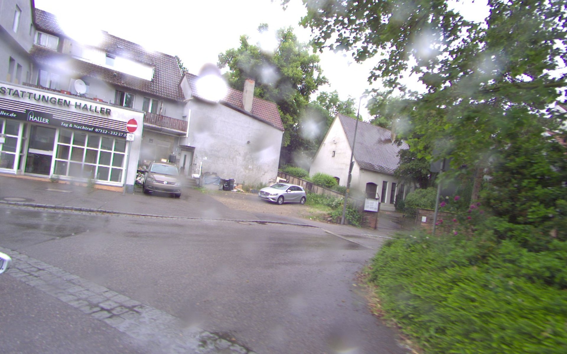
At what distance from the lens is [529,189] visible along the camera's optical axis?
4.10 metres

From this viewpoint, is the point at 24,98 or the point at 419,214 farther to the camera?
the point at 419,214

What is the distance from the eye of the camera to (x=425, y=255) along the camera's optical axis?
4.65 metres

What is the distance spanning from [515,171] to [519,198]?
394 mm

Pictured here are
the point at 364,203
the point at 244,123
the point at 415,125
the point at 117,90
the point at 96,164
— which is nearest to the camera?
the point at 415,125

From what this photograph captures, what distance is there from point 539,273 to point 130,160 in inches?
587

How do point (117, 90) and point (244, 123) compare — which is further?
point (244, 123)

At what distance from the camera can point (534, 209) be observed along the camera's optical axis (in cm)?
387

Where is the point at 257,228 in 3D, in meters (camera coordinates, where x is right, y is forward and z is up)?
(-1.02, 11.10, -1.58)

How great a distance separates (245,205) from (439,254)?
13.8 metres

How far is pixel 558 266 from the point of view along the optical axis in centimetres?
285

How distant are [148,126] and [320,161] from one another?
20571 millimetres

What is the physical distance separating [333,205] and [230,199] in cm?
734

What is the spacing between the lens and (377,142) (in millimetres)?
35540

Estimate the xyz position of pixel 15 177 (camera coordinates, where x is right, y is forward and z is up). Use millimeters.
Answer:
(-11014, 11915, 282)

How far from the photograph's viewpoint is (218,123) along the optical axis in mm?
25798

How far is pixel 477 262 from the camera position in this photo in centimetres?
374

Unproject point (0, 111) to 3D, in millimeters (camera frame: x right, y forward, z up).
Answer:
(-11348, 11626, 2831)

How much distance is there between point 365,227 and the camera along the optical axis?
1959 cm

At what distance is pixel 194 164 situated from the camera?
2498 cm

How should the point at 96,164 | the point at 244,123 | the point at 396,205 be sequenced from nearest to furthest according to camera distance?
the point at 96,164, the point at 244,123, the point at 396,205

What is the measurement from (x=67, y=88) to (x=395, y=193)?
31942 millimetres

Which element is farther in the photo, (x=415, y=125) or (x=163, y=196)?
(x=163, y=196)
